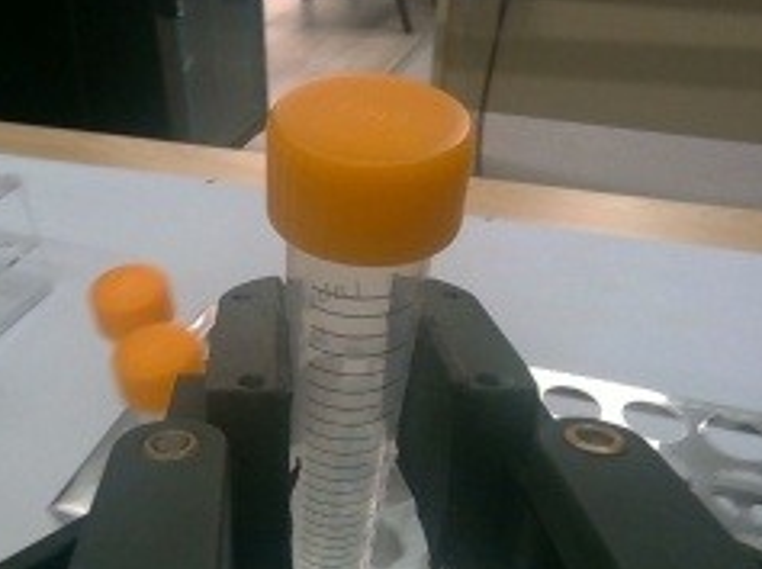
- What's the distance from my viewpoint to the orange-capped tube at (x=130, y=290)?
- 17.9 centimetres.
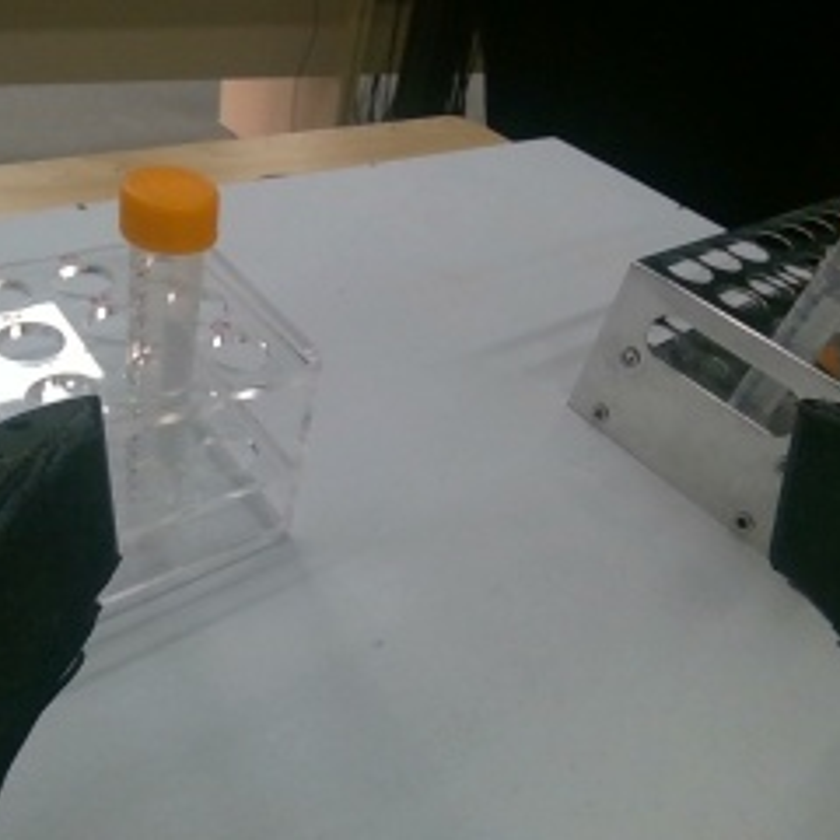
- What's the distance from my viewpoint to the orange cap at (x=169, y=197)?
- 15.9 centimetres.
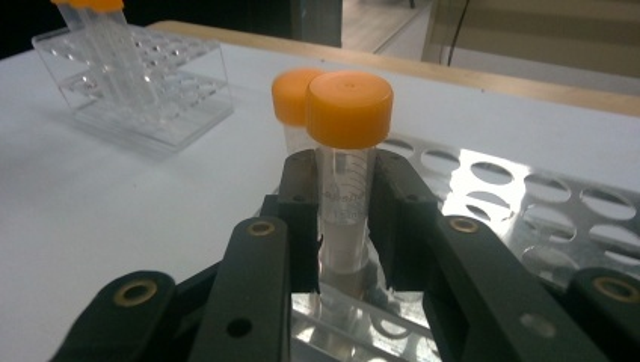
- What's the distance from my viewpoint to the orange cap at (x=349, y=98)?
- 7.1 centimetres.
